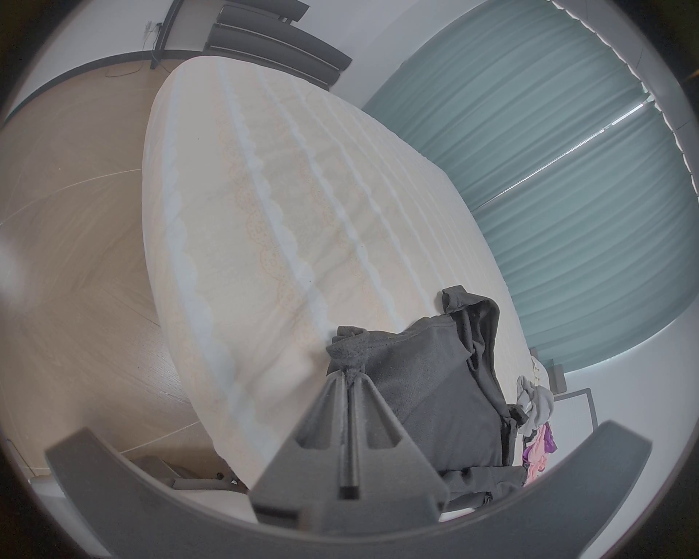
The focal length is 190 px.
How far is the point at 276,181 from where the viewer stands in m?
0.157

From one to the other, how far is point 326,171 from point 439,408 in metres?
0.300

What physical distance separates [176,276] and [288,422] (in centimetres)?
11.3

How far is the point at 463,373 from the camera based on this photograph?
0.225m

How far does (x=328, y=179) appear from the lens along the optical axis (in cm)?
20.5

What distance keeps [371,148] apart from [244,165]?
0.301 meters

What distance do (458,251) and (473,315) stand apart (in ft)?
0.831

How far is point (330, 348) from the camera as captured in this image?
0.387 feet

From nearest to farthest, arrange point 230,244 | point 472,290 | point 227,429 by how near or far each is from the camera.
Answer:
1. point 227,429
2. point 230,244
3. point 472,290

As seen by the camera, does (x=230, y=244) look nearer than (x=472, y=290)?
Yes

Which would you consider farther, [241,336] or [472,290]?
[472,290]

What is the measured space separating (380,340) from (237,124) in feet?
0.863

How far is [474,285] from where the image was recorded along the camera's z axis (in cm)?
41.5

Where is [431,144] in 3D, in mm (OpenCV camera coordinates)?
(741, -1209, 1384)

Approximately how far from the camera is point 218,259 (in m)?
0.107

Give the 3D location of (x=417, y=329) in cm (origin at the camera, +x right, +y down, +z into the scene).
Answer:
(7.0, 5.2, 18.3)

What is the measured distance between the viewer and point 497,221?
1227mm

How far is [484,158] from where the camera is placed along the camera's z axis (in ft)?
3.741

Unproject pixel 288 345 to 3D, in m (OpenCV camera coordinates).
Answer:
(-0.038, 0.042, 0.114)

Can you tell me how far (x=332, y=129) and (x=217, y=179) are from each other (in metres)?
0.251

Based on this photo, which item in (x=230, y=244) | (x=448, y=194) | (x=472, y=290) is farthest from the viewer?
(x=448, y=194)

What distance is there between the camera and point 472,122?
42.57 inches

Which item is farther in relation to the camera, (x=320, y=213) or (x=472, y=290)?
(x=472, y=290)
